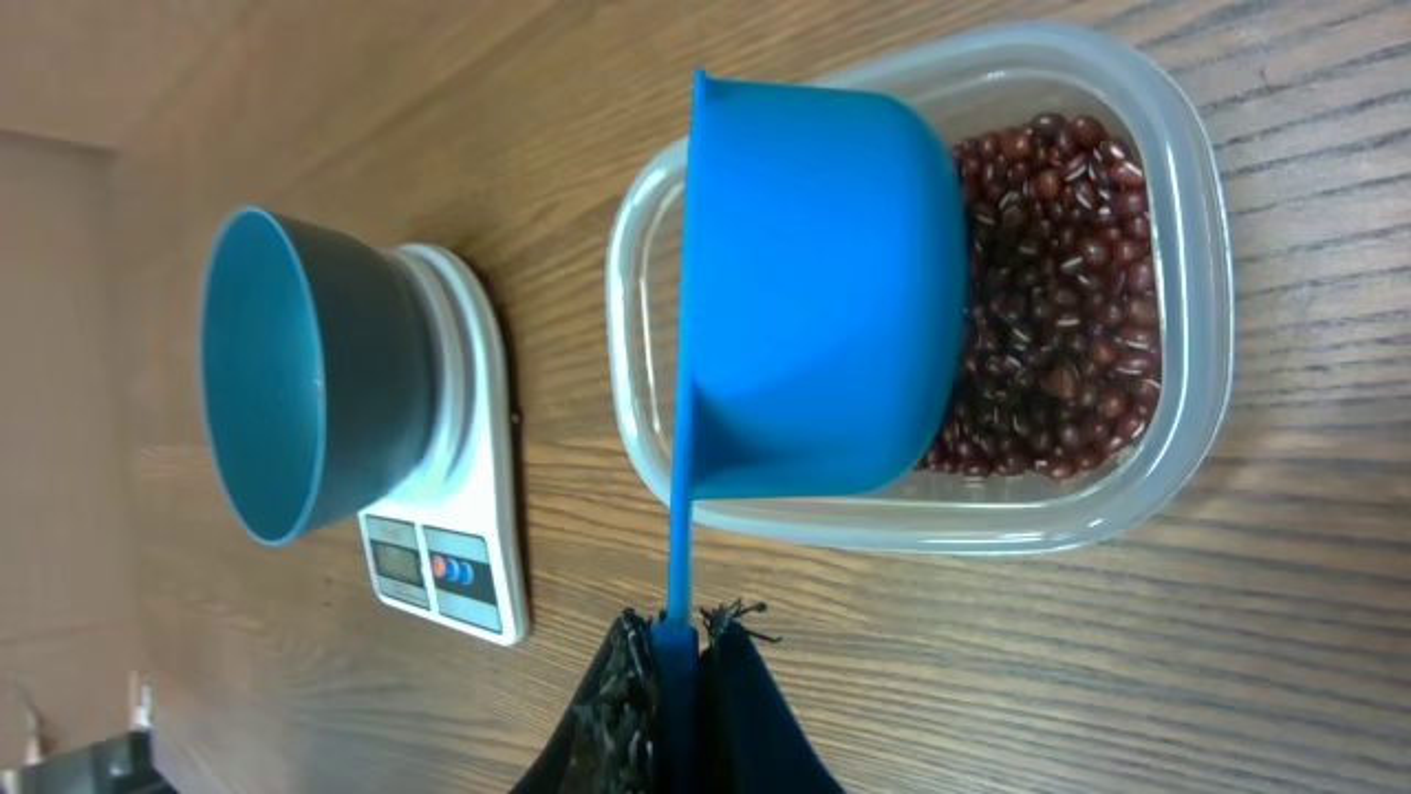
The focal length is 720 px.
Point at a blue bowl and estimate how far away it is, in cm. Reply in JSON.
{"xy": [272, 338], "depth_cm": 42.2}
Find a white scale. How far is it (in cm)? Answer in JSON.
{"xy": [437, 528], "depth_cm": 40.6}
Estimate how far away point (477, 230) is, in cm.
40.2
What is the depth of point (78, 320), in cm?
92.8
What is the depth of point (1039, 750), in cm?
22.2
